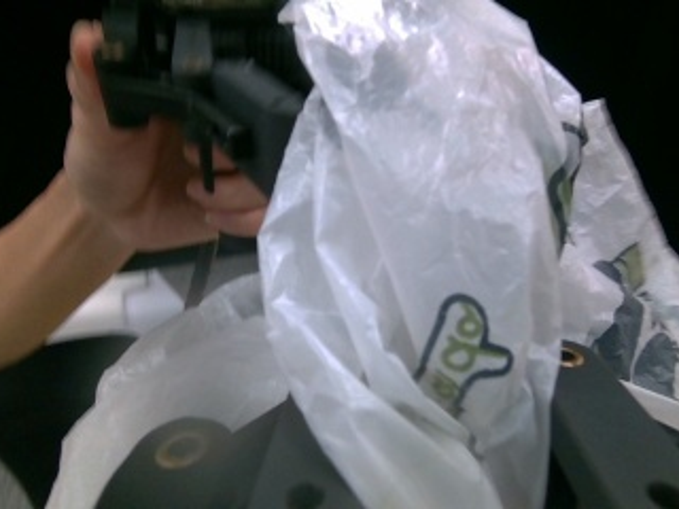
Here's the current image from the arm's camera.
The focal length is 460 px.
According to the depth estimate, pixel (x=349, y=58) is 2.6 inches from the camera.
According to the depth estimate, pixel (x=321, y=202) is 2.7 inches from the camera.
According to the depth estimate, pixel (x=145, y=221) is 9.3 inches from the camera.
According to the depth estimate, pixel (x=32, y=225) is 11.0 inches from the camera.
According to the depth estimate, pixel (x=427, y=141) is 2.5 inches from the camera.
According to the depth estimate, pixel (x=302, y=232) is 2.8 inches from the camera.
